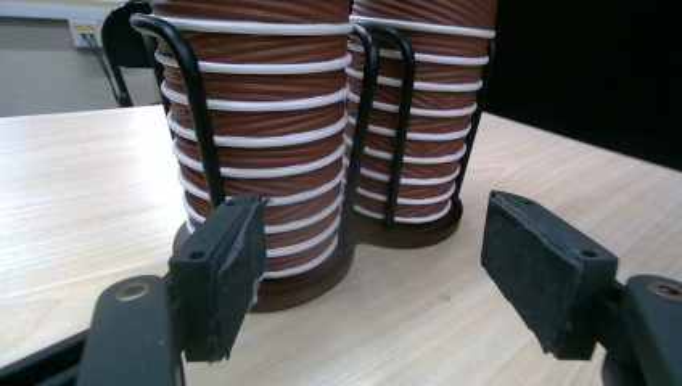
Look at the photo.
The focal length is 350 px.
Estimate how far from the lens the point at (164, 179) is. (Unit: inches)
11 inches
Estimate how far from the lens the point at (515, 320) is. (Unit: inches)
7 inches
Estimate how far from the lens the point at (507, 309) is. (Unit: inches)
7 inches
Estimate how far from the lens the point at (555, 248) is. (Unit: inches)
3 inches
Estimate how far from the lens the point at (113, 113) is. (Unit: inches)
17 inches
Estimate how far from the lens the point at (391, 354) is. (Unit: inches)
6 inches
